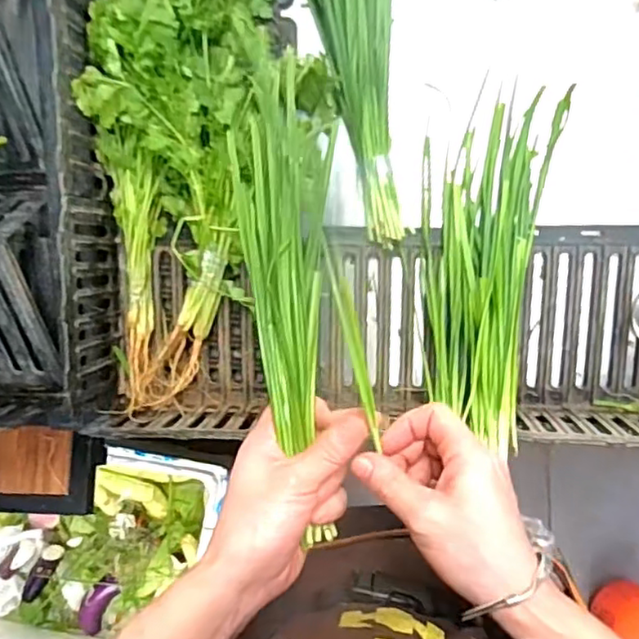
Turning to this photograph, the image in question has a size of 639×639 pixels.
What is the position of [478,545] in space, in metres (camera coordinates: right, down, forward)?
(0.085, 0.121, 0.321)

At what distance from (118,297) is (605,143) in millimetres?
478

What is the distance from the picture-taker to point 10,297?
1.906 feet

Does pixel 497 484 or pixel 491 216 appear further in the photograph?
pixel 491 216

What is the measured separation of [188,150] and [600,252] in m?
0.384

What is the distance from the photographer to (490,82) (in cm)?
57.6

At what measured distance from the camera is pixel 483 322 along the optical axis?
1.765 feet

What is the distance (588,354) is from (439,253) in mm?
174

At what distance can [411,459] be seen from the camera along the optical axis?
384 millimetres

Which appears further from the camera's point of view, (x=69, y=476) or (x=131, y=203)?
(x=69, y=476)

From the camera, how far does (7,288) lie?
22.55 inches

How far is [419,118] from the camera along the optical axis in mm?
590

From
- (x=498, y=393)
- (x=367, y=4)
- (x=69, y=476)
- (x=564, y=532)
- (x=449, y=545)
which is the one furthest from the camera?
(x=564, y=532)

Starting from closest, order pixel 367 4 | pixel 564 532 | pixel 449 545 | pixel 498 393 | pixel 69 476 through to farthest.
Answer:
pixel 449 545 < pixel 498 393 < pixel 367 4 < pixel 69 476 < pixel 564 532

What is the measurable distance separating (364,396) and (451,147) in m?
0.311

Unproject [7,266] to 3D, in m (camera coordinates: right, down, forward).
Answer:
(-0.268, -0.043, 0.557)

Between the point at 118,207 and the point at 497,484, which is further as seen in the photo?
the point at 118,207

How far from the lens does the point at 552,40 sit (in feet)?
1.847

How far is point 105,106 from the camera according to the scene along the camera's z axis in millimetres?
551

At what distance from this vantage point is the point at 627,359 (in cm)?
58.5

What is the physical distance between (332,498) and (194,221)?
312 millimetres

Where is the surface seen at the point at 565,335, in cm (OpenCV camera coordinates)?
(23.7, 1.7, 59.1)

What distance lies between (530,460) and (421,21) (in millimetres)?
970
